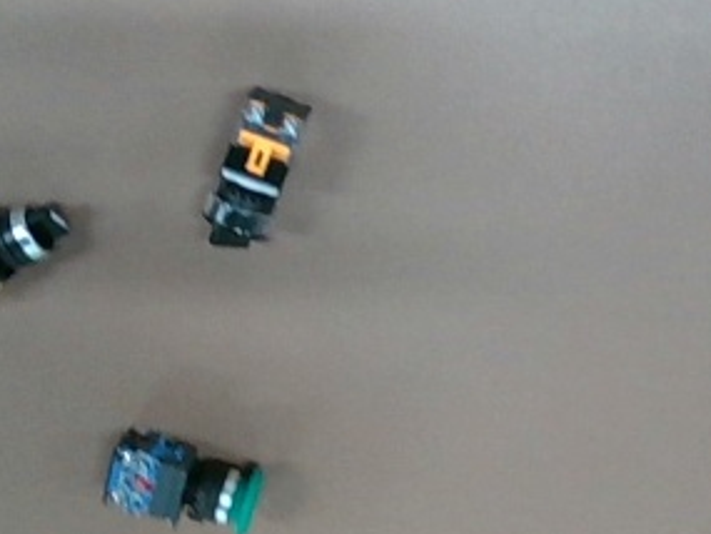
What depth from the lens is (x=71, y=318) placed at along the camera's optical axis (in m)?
0.506

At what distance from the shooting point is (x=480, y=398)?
1.673 ft

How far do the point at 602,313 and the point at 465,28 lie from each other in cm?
16.0

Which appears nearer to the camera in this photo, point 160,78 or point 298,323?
point 160,78

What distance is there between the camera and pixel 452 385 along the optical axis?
20.00 inches

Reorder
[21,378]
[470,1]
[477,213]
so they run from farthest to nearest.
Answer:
[21,378], [477,213], [470,1]

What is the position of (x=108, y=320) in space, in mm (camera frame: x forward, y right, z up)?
(505, -127, -28)

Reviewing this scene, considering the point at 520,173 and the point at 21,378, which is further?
the point at 21,378

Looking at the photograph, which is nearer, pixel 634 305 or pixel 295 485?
pixel 634 305

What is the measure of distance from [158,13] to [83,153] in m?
0.078

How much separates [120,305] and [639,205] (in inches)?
10.57

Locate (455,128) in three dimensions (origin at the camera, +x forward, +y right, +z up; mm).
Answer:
(469, 49, 67)

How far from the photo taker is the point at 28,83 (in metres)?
0.471

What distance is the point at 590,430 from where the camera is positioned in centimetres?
51.3

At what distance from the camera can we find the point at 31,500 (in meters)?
0.538

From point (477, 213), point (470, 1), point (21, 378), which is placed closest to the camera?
point (470, 1)

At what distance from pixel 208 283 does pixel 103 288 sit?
5.4 centimetres

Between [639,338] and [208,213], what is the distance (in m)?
0.229

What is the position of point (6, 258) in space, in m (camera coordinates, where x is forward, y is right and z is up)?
(0.471, -0.168, 0.004)

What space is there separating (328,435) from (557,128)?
0.201m

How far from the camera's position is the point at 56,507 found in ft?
1.768

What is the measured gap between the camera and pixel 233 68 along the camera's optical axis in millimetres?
465

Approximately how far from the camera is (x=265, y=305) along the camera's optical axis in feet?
1.639
